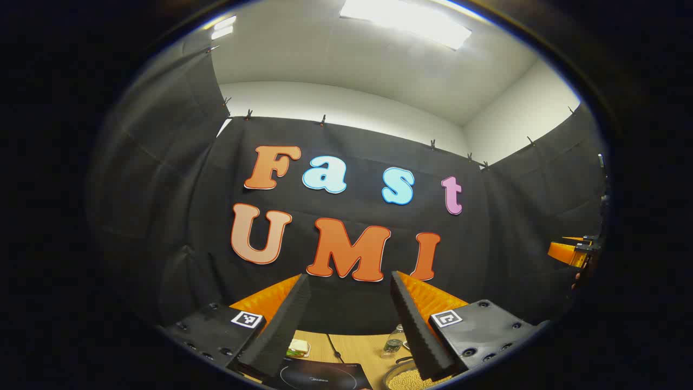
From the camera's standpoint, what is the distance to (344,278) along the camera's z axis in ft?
2.168

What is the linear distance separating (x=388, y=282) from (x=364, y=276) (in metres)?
0.126

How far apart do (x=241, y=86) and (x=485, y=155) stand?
4255 mm

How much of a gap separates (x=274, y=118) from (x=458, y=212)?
57.63 inches

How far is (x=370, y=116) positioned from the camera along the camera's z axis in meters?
2.104

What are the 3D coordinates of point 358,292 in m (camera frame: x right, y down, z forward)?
(0.052, 0.480, 0.640)

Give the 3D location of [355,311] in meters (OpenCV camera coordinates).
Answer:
(0.043, 0.584, 0.599)

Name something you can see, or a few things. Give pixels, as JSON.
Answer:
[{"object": "small glass bottle", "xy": [394, 342]}, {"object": "pot", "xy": [410, 380]}, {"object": "black induction cooktop", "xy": [319, 377]}]

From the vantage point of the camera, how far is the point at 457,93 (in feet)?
5.473

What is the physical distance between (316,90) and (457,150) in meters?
2.369

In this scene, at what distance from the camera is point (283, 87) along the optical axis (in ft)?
6.888

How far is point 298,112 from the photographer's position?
6.572ft

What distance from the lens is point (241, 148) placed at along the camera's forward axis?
0.889 m

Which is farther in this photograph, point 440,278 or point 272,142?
point 272,142

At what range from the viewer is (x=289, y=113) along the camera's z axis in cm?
198.5

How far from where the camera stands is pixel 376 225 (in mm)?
756

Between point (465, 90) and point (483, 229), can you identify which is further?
point (465, 90)

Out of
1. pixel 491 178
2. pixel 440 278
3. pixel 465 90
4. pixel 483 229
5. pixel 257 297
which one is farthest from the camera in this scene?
pixel 465 90
